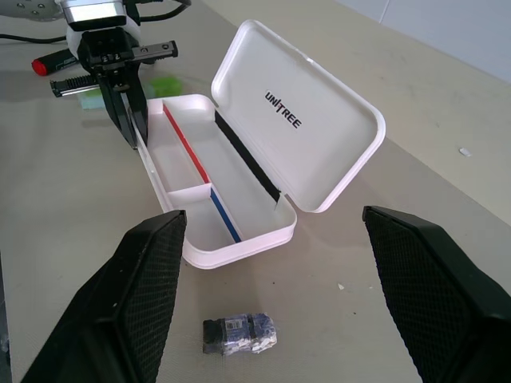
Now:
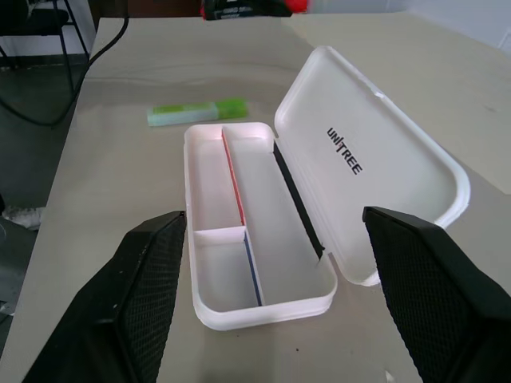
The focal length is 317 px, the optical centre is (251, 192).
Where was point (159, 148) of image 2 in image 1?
[102, 127]
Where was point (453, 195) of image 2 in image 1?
[373, 131]
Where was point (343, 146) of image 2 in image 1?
[282, 106]
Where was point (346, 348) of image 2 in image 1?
[309, 262]
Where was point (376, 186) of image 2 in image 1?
[315, 134]
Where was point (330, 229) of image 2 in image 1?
[281, 176]
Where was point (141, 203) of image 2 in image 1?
[102, 179]
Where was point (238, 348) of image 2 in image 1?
[228, 279]
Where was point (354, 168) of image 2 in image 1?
[294, 123]
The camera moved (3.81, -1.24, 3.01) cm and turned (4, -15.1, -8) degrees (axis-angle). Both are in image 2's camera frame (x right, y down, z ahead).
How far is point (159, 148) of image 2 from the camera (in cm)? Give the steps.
Match in image 1: (102, 127)
Lens distortion: small
Corrected for the turn = (102, 127) rotated by (-4, 15.1, 8) degrees = (203, 141)
Disparity in x = 203 - 159 = 44 px
Pixels from centre = 203 - 251 = -48 px
Depth = (focal length · move right - pixels from centre · move ahead) / disparity = (317 · 3.81 - (-48) · 3.01) / 44 = (1207.77 - (-144.48)) / 44 = 1352.25 / 44 = 30.7 cm
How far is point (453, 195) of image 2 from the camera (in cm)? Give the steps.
Match in image 1: (373, 131)
Lens distortion: small
Corrected for the turn = (373, 131) rotated by (-4, 15.1, 8) degrees = (488, 172)
Disparity in x = 488 - 453 = 35 px
Pixels from centre = 488 - 251 = 237 px
Depth = (focal length · move right - pixels from centre · move ahead) / disparity = (317 · 3.81 - 237 · 3.01) / 35 = (1207.77 - 713.37) / 35 = 494.4 / 35 = 14.1 cm
